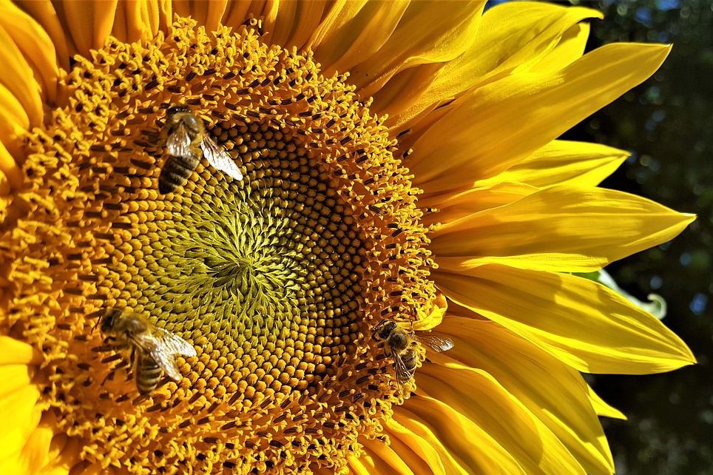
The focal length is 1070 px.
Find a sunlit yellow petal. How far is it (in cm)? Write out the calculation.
Location: (519, 134)
Endpoints: (413, 169), (668, 46)
Apparent size = √((668 - 413)² + (169 - 46)²) = 283 px
True size ≈ 4.7 cm
Distance = focal length · true size / apparent size = 1070 · 4.7 / 283 = 17.8 cm
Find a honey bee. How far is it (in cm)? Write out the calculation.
Location: (145, 347)
Endpoints: (105, 311), (179, 378)
Apparent size = √((179 - 105)² + (378 - 311)²) = 100 px
True size ≈ 1.4 cm
Distance = focal length · true size / apparent size = 1070 · 1.4 / 100 = 15.0 cm
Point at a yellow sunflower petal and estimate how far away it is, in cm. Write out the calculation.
Location: (558, 230)
Endpoints: (433, 242), (692, 217)
Apparent size = √((692 - 433)² + (242 - 217)²) = 260 px
True size ≈ 4.4 cm
Distance = focal length · true size / apparent size = 1070 · 4.4 / 260 = 18.1 cm
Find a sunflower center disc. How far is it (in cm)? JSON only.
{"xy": [217, 262], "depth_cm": 16.4}
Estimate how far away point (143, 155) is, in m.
0.156
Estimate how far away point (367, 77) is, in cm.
17.2
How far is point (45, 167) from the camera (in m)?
0.148
